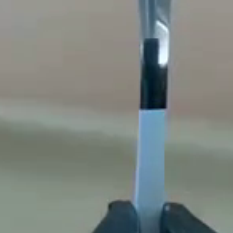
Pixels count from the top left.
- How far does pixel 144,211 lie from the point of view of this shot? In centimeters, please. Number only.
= 10.1
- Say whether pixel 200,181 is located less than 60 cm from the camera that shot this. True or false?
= true
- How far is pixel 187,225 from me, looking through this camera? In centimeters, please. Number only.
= 9.1
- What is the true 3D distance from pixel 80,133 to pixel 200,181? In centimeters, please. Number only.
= 8.5
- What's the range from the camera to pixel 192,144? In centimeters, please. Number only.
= 33.8
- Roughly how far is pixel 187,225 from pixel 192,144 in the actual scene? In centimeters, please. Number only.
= 25.0
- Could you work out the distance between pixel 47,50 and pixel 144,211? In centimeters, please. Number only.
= 23.3
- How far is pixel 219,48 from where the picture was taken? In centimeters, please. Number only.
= 36.4
